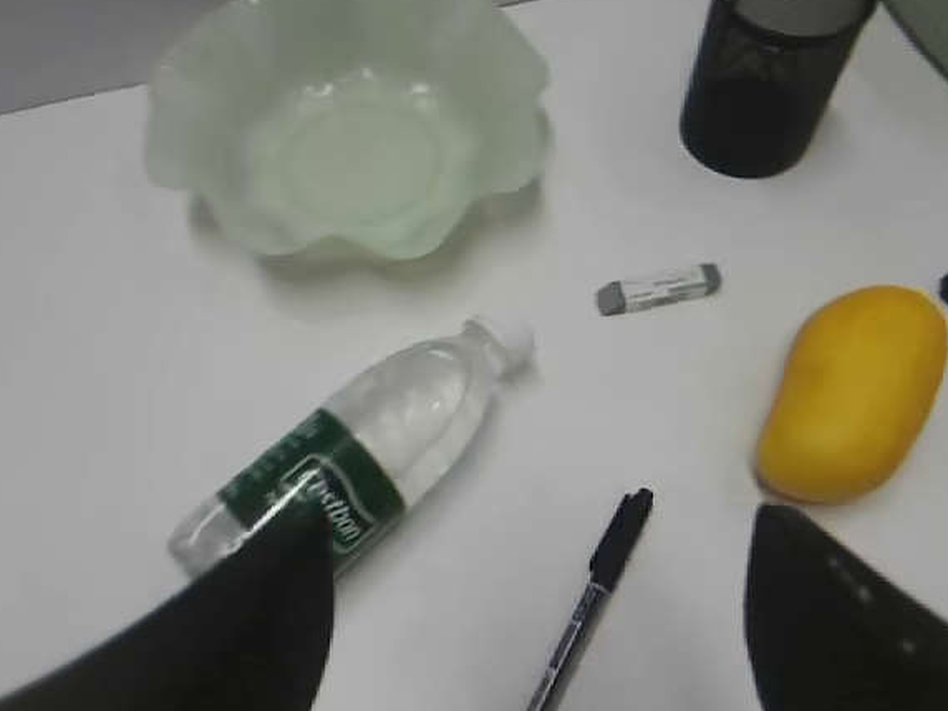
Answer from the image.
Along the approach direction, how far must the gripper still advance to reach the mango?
Approx. 22.8cm.
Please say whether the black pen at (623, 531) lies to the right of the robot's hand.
Yes
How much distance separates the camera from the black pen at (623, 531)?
36.1cm, roughly.
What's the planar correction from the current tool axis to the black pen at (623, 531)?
Shift 4.3cm to the right and 13.5cm down.
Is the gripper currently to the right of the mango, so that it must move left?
No
